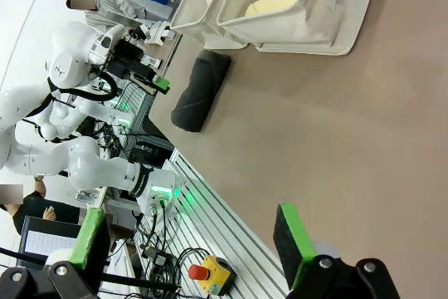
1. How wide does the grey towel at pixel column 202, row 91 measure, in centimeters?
Around 7.5 cm
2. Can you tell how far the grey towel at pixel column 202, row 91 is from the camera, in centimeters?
Around 72.9 cm
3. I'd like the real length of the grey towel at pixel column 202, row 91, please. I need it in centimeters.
Around 20.7 cm
